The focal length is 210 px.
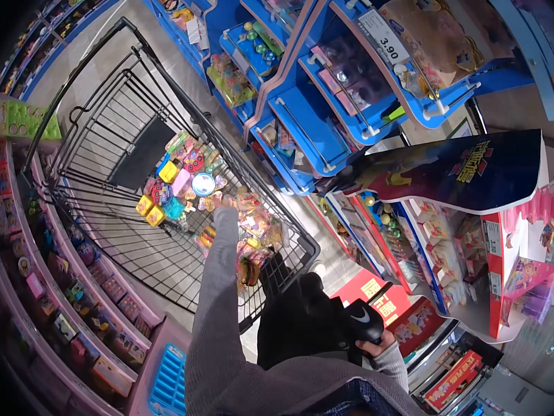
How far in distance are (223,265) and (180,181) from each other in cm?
45.3

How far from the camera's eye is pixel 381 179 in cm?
58.4

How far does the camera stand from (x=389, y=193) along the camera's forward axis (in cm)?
49.0

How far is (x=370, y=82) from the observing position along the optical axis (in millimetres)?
383

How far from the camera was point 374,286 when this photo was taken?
1.484 m

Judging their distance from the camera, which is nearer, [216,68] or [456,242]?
[456,242]

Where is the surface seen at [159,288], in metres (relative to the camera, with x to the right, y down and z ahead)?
(-0.308, 0.204, 0.466)

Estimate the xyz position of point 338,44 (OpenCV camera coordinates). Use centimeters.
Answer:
(12.9, -37.0, 36.1)

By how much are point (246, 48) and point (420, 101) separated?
567 millimetres

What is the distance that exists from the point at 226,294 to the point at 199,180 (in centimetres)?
53.1

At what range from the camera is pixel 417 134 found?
132.3 centimetres

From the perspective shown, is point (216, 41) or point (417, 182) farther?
point (216, 41)

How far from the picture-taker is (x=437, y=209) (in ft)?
1.351

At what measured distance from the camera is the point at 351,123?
44.6 centimetres

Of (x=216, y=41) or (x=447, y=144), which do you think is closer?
(x=447, y=144)

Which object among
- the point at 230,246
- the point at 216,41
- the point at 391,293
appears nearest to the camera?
the point at 230,246

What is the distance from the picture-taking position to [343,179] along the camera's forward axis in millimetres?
802

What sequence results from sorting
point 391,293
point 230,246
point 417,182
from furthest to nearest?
point 391,293 > point 230,246 > point 417,182

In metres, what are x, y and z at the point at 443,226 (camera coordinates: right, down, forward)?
(0.427, 0.047, 0.427)

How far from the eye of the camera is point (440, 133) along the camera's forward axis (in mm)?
1298

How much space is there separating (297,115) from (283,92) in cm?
9.3

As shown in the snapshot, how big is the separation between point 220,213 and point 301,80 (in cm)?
48.1

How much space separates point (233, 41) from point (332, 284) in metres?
1.511
